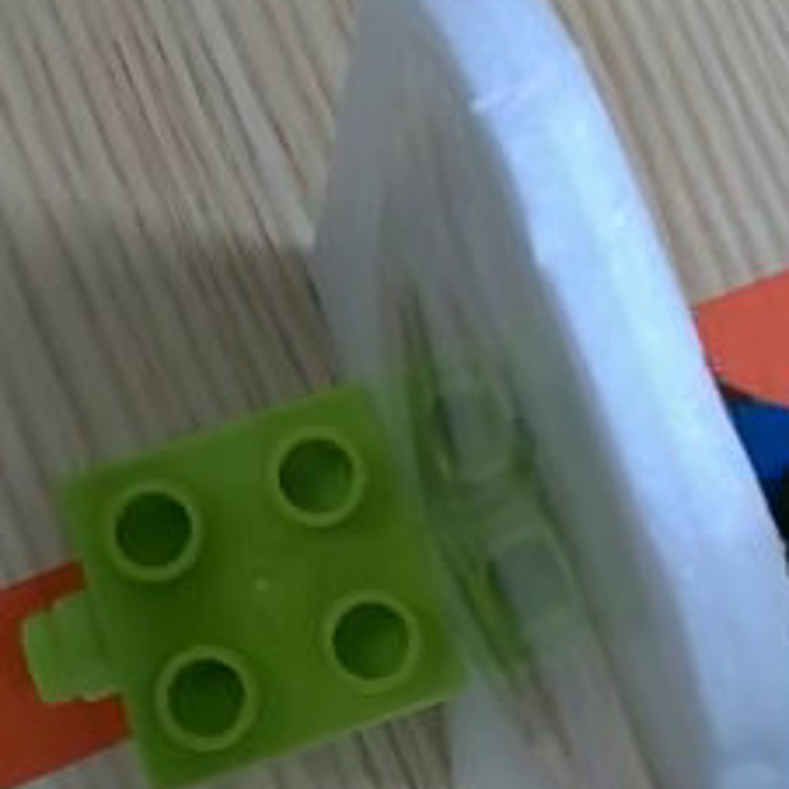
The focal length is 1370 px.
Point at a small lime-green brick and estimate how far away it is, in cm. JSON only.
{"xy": [270, 595], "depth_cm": 13.7}
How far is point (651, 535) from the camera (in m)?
0.082
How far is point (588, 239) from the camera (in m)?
0.082
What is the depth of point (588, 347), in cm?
8.1
